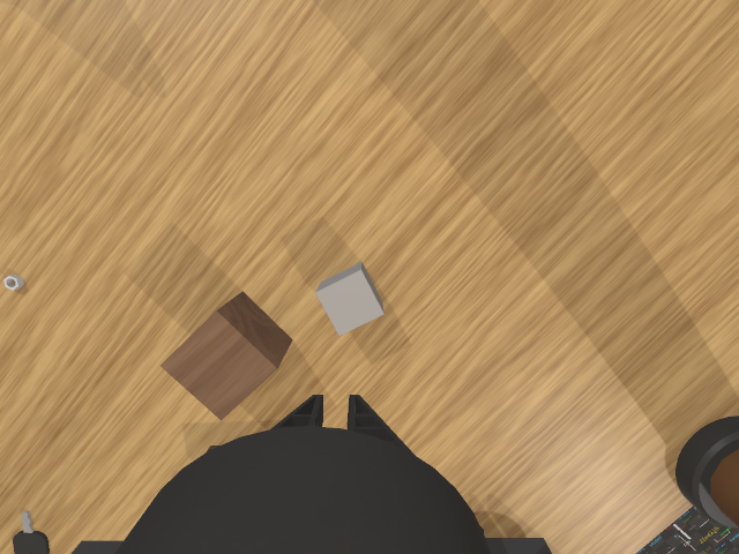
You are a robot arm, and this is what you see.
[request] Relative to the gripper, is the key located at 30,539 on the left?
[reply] yes
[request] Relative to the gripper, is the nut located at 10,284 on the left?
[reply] yes
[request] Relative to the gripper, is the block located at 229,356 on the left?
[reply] yes
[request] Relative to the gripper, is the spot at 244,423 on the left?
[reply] yes
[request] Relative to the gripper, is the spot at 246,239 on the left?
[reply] yes
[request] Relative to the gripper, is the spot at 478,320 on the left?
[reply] no
